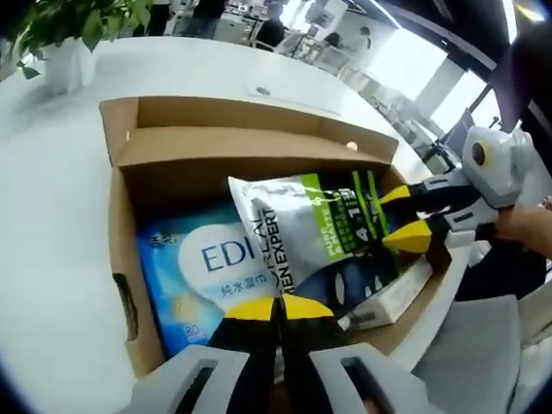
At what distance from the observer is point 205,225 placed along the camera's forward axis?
14.6 centimetres

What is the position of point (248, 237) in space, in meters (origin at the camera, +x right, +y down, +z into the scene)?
(-0.021, 0.023, 0.151)

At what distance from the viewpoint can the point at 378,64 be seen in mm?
3635

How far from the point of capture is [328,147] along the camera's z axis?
0.806 ft

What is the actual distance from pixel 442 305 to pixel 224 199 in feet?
1.302

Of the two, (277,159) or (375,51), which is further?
(375,51)

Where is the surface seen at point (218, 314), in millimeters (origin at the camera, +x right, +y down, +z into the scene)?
(-39, 71, 120)

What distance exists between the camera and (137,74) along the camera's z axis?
30.9 cm

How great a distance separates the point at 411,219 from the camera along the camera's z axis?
20.4cm

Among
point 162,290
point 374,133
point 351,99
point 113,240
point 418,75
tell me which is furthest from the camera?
point 418,75

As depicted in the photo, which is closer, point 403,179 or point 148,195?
point 148,195

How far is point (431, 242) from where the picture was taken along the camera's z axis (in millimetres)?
144

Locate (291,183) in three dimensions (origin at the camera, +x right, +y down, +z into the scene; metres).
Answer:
(0.012, -0.019, 0.163)

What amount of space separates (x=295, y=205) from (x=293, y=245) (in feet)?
0.102

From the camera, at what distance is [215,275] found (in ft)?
0.428

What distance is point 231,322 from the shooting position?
0.079 m

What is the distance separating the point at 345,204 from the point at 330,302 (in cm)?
8.8

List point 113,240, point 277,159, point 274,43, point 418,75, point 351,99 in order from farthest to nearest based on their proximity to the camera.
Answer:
point 418,75 → point 274,43 → point 351,99 → point 277,159 → point 113,240

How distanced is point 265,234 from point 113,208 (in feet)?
0.310

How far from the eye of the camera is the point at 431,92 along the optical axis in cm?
303.8

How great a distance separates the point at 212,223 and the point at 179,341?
8.9 centimetres

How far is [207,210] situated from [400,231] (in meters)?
0.168
